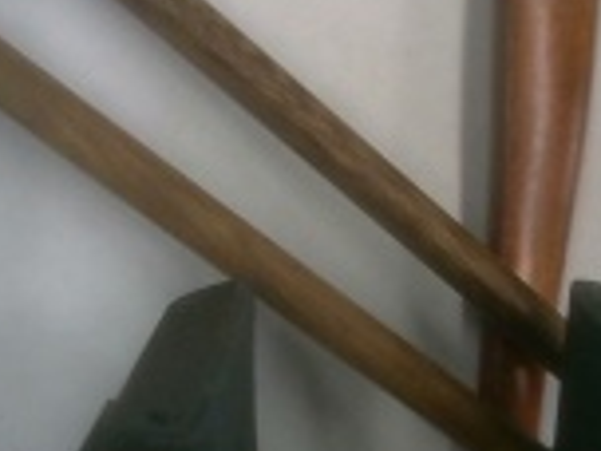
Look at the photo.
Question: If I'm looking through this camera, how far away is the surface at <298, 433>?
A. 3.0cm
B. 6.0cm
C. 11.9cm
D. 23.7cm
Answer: C.

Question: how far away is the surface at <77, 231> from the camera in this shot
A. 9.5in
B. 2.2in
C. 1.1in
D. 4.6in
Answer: D.

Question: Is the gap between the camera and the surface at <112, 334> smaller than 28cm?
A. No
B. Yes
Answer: B.

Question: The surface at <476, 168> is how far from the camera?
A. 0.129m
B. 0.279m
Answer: A.

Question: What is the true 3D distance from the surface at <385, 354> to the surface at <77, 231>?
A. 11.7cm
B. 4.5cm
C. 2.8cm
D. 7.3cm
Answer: B.

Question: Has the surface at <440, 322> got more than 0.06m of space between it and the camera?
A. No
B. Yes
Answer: B.

